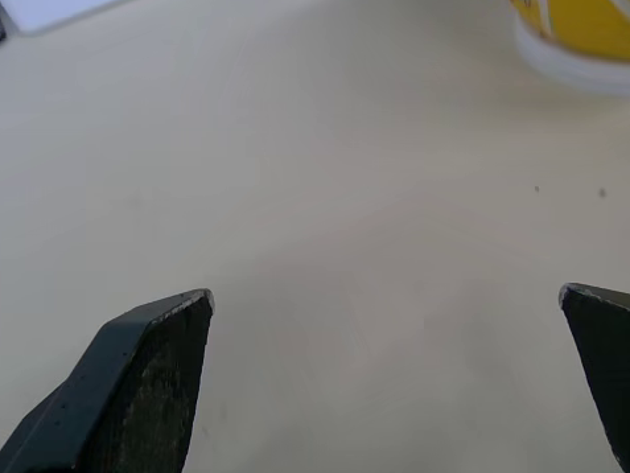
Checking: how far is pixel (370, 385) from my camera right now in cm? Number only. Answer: 13.3
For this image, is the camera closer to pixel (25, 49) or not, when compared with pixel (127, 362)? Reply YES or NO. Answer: NO
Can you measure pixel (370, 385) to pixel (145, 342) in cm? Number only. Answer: 7.6
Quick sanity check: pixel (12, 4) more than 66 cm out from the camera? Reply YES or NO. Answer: NO
